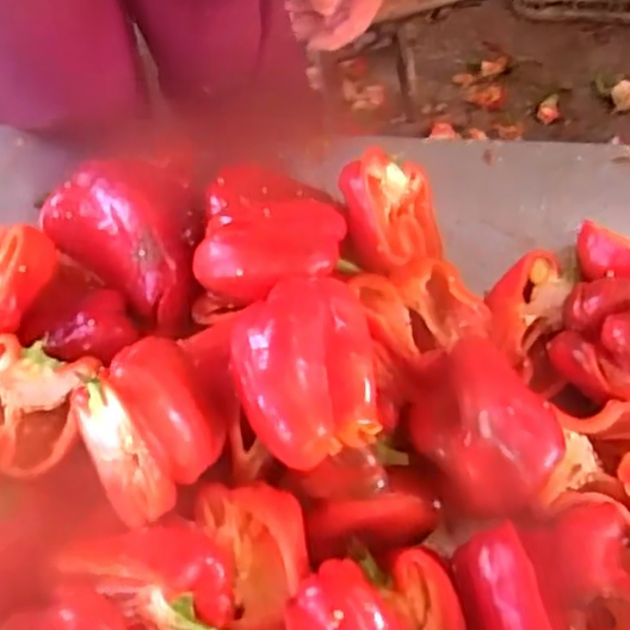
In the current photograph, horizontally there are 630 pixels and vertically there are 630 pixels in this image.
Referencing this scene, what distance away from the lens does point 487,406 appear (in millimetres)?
495

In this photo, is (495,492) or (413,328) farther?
(413,328)

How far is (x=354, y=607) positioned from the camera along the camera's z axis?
430mm

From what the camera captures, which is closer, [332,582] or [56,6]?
[332,582]

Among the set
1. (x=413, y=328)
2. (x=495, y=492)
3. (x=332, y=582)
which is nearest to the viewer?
(x=332, y=582)

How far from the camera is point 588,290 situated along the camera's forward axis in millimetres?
561

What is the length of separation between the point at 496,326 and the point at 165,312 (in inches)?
9.65

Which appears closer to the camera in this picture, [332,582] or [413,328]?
[332,582]

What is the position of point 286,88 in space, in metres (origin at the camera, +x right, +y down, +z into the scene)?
(-0.026, -0.212, 0.700)

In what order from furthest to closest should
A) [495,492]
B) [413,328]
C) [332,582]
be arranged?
1. [413,328]
2. [495,492]
3. [332,582]

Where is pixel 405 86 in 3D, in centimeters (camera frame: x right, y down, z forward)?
(14.2, -36.1, 117.7)

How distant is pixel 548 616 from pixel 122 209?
396mm

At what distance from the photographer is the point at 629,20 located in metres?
1.429

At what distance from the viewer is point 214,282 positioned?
1.857 feet

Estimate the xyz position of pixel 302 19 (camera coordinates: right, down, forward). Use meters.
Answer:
(-0.009, -0.215, 0.538)

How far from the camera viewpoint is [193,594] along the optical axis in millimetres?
440

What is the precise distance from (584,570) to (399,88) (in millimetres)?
881

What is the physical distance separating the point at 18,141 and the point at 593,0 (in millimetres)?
1114

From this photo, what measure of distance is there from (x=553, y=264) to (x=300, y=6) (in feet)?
0.897

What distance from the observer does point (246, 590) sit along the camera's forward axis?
0.468 meters

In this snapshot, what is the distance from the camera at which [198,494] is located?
0.489m

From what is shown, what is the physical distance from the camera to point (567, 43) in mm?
1418

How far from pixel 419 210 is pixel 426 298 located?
0.317 ft
